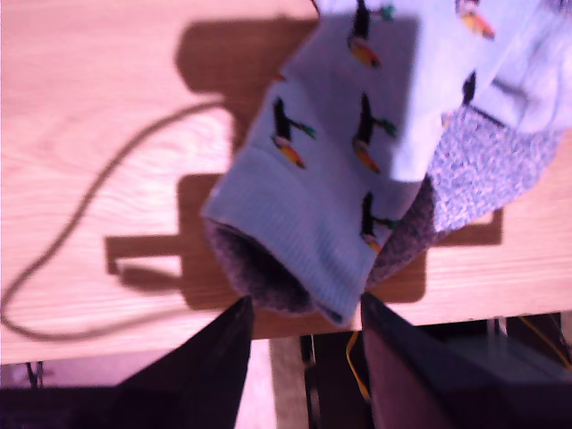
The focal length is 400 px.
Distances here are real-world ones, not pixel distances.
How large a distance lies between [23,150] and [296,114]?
0.13 metres

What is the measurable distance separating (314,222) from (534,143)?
0.352 ft

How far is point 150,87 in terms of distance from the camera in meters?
0.19

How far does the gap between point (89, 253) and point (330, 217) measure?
0.12 metres

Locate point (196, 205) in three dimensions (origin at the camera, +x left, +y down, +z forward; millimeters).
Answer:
(46, -7, 195)

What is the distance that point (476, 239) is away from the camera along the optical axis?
7.71 inches

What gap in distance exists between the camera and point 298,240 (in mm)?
152

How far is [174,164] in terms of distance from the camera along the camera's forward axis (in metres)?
0.19

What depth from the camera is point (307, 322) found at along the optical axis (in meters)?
0.20

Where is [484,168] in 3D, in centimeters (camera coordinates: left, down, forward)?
(-8.6, -2.3, 18.2)

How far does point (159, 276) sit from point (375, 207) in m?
0.11

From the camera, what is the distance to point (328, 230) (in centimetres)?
16.2

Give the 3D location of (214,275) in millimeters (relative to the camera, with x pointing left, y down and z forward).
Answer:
(38, 28, 198)

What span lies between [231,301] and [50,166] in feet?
0.35

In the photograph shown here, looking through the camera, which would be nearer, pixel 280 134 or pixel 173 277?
pixel 280 134

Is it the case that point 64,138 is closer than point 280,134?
No

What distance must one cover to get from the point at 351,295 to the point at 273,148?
0.07m

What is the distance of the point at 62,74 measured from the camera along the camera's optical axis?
0.619 ft

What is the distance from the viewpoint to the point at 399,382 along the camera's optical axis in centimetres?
9.5

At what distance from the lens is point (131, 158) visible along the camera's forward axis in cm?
19.3

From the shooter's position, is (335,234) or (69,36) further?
(69,36)
